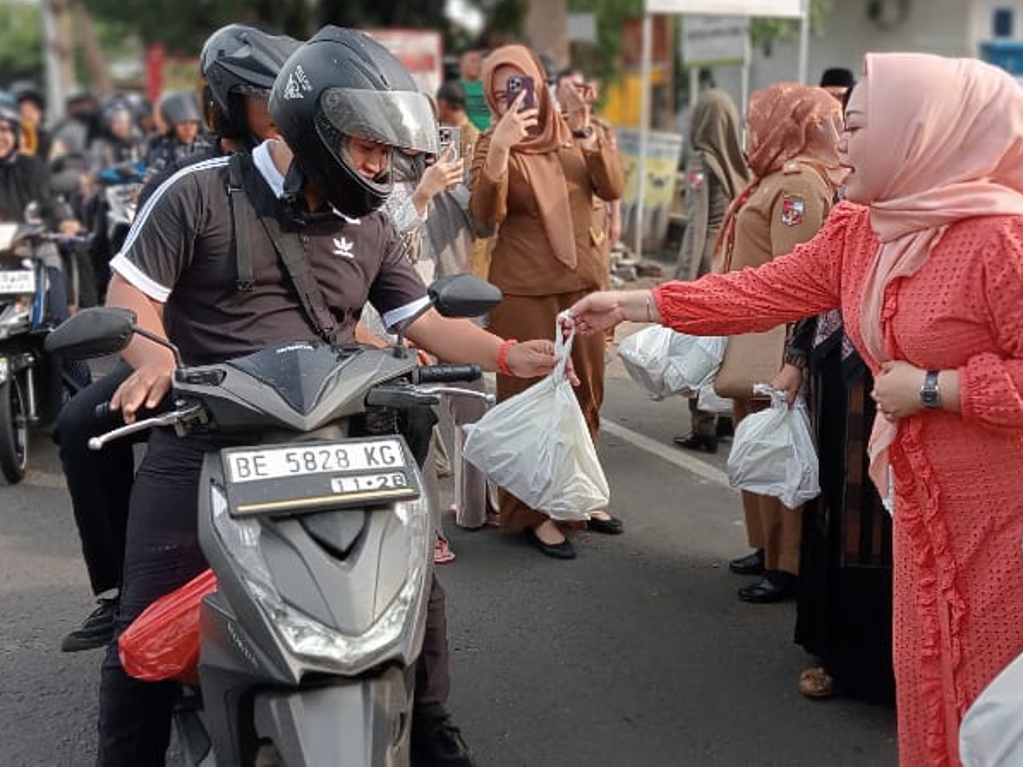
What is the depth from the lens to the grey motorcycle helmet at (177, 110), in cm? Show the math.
Edge pixels: (158, 111), (199, 111)
True size across the view ~ 27.9 cm
Size in pixels = 199 - 158 = 41 px
Focal length ~ 1230 px
Depth = focal length * true size / size in pixels = 1230 * 27.9 / 41 = 837.0 cm
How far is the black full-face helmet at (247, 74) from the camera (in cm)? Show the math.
Edge pixels: (259, 29), (217, 141)
True size across the view ~ 33.6 cm
Size in pixels = sqrt((259 - 217)**2 + (141 - 29)**2) = 120 px
Depth = focal length * true size / size in pixels = 1230 * 33.6 / 120 = 344.4 cm
